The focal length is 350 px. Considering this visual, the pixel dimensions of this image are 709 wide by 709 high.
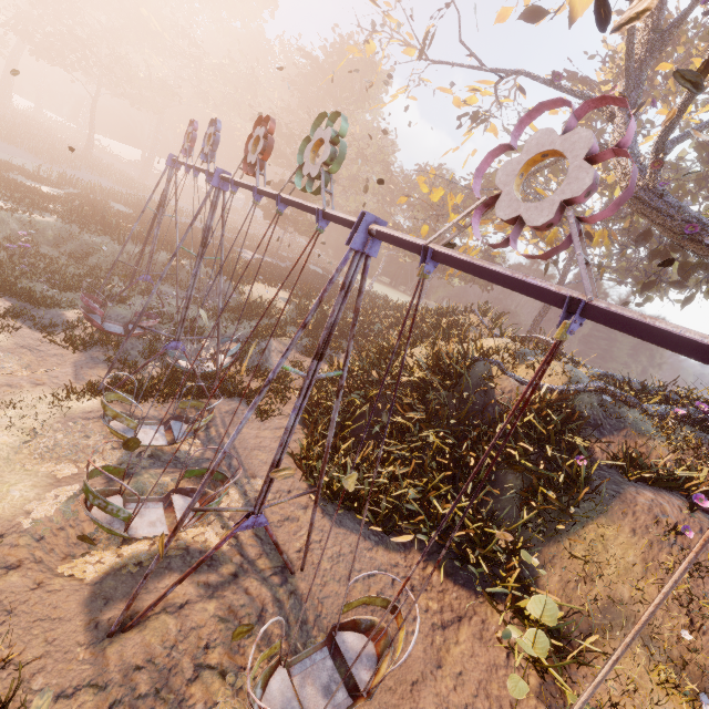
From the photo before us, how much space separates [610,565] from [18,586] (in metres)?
10.7

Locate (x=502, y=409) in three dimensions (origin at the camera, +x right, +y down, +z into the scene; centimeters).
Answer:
(429, 159, 1027)

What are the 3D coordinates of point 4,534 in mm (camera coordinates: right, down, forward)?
(-5288, 2724, 5363)

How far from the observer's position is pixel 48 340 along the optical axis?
10.6 m

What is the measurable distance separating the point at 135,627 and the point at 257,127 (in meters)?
8.52

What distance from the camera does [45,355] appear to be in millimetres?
10211

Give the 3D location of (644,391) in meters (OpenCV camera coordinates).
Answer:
(10.64, 1.36, 13.02)

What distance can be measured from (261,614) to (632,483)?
923cm

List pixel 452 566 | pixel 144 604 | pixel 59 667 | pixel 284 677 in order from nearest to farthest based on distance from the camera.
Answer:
pixel 59 667, pixel 284 677, pixel 144 604, pixel 452 566

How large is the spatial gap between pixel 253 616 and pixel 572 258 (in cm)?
4152

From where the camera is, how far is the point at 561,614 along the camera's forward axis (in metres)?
6.63

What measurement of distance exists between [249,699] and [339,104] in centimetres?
5614

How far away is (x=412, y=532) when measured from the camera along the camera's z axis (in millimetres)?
8719

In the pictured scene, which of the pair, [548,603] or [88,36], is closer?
[548,603]

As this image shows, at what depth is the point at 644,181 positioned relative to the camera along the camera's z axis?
36.6 ft

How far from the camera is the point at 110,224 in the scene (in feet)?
68.7

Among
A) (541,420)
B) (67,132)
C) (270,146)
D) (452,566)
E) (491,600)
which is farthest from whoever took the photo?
(67,132)

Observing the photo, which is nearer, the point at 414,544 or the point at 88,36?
the point at 414,544

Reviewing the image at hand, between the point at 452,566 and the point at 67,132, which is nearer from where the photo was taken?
the point at 452,566

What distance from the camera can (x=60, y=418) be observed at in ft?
25.7

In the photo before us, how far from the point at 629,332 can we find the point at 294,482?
27.0 ft

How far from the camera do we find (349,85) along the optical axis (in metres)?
44.0

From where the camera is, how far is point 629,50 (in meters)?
11.7
